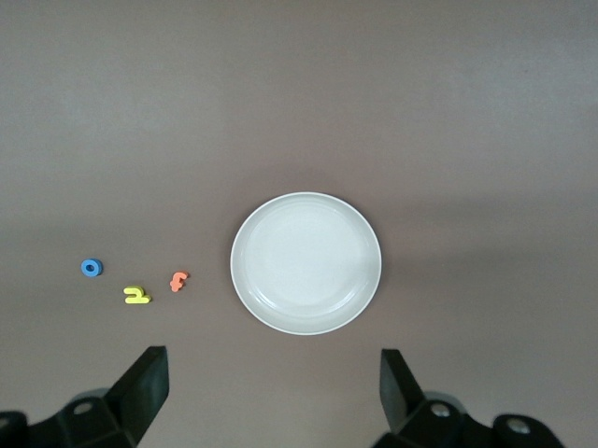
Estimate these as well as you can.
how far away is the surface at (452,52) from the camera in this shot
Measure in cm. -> About 43.7 centimetres.
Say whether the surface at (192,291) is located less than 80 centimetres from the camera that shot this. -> Yes.
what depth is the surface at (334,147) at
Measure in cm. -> It's roughly 46.4 centimetres from the lens.
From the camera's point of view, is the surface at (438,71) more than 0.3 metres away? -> Yes.
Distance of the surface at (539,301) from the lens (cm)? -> It's 50.5 centimetres away.
